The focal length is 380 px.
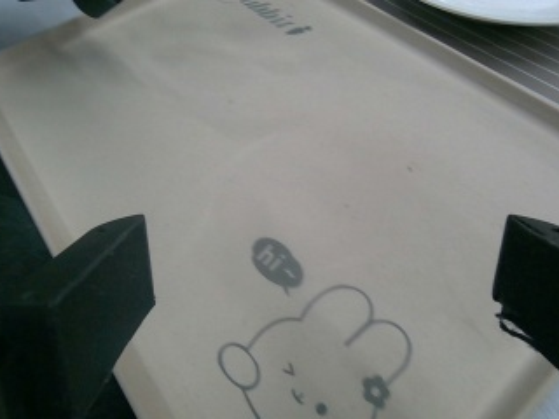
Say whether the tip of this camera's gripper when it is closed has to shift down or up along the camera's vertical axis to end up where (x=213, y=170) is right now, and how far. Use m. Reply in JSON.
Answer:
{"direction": "up", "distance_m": 0.030}

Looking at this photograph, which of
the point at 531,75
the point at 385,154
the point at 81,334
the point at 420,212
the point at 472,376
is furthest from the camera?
the point at 531,75

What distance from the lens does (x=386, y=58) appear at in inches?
10.43

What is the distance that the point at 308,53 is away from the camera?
0.275 metres

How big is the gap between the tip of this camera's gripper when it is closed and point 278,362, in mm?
82

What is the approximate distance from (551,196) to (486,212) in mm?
37

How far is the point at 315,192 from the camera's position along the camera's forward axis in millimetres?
211

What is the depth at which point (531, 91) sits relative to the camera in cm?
24.2

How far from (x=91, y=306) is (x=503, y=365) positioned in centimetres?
16.4

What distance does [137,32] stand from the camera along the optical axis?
303 millimetres

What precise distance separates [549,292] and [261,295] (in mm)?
125

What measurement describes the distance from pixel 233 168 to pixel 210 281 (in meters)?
0.070

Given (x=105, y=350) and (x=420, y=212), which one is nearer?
(x=105, y=350)

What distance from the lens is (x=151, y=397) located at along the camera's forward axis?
0.160m

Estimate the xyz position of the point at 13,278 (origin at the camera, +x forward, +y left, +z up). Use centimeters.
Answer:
(18.5, 12.9, -3.3)

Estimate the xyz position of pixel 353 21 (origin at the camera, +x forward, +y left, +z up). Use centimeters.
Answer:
(29.0, -5.7, 14.5)

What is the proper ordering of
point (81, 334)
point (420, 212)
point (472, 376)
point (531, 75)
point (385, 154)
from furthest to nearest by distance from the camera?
point (531, 75)
point (385, 154)
point (420, 212)
point (472, 376)
point (81, 334)

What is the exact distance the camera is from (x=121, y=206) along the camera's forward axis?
8.49 inches

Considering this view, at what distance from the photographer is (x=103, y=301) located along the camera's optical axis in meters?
0.074

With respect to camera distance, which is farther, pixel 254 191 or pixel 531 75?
pixel 531 75

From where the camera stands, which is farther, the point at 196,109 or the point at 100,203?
the point at 196,109

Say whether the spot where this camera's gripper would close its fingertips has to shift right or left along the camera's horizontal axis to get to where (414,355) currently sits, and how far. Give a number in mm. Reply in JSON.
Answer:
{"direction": "right", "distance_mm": 48}

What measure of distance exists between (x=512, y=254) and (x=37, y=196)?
23.6 centimetres

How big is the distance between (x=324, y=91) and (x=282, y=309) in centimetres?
14.9

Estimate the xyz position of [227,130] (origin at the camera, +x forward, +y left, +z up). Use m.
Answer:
(0.241, 0.032, 0.050)

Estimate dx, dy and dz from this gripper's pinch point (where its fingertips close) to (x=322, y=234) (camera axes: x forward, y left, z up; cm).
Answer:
(8.5, -1.1, -0.7)

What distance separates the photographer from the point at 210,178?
0.221m
